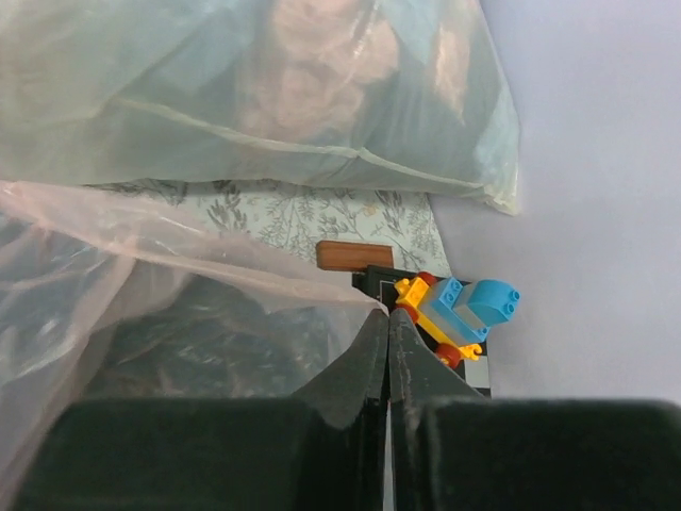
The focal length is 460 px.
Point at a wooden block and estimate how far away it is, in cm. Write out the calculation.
Position in the image: (342, 256)
Edge pixels: (317, 256), (392, 256)
Size in the image = 392 − 317 = 75 px
Actual size ≈ 8.8 cm
Distance from the camera = focal length × actual size ÷ size in the image = 460 × 8.8 ÷ 75 = 54.0 cm
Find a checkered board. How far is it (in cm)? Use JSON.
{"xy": [372, 281], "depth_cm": 48.3}
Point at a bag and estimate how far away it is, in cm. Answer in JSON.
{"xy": [316, 93], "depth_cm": 31.6}
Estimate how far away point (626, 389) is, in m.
0.43
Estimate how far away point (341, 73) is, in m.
0.32
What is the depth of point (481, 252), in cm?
55.1
